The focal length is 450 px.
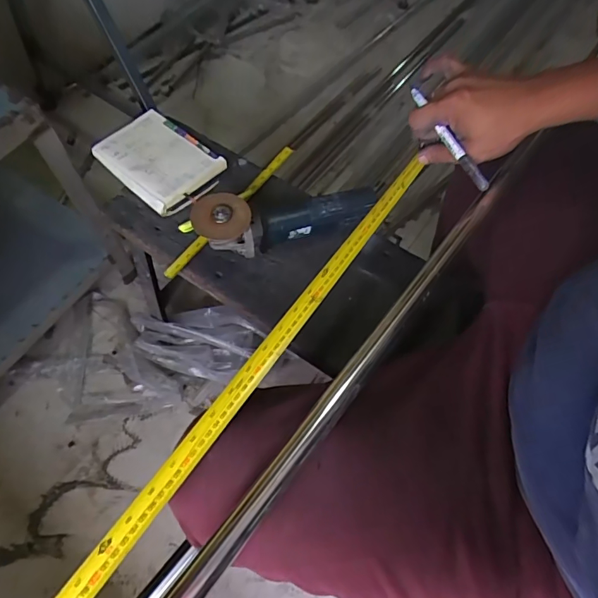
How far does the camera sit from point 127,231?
0.760 meters

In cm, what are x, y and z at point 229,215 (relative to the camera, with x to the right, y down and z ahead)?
(-10.3, -12.4, 65.8)

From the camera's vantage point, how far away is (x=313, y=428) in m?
0.387

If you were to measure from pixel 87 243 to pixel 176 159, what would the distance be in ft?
1.350

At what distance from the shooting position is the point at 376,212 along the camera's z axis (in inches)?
19.59

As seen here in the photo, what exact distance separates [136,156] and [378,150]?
708 mm

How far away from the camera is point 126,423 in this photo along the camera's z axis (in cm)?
100.4

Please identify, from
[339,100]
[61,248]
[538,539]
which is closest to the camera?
[538,539]

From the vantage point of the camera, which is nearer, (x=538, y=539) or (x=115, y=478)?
(x=538, y=539)

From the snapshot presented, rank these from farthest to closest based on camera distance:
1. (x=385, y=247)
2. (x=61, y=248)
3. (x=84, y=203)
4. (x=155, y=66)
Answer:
(x=155, y=66)
(x=61, y=248)
(x=84, y=203)
(x=385, y=247)

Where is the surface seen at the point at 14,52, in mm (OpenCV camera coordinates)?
(-738, -640, 1154)

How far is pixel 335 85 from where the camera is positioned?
135.4cm

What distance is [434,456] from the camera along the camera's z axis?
0.395m

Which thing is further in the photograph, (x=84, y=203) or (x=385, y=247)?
(x=84, y=203)

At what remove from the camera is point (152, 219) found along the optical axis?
764 mm

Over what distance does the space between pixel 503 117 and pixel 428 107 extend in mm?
77

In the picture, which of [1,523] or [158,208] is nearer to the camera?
[158,208]

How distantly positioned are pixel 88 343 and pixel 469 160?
940 mm

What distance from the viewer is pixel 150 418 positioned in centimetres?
100.4

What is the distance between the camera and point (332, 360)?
26.36 inches

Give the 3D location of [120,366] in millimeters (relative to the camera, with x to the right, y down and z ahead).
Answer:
(-411, 155, 1025)

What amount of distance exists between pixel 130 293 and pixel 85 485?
46.3cm

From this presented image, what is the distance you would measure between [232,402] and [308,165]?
94.9cm
